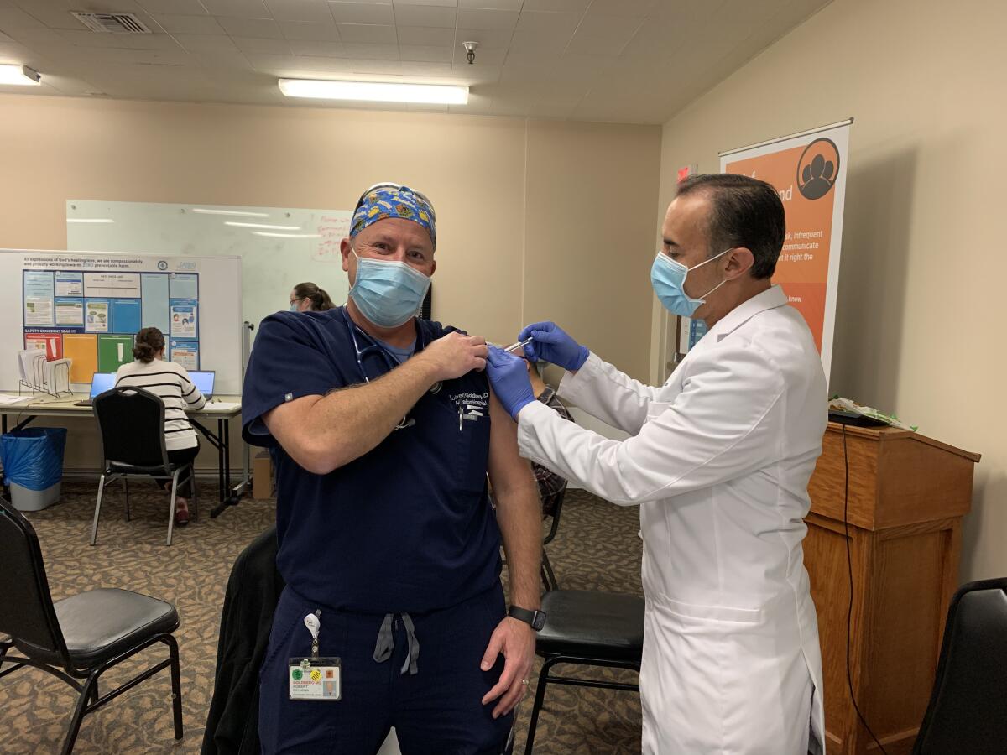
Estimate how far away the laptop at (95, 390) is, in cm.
467.2
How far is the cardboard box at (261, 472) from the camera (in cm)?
477.7
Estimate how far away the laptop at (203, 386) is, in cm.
479.7
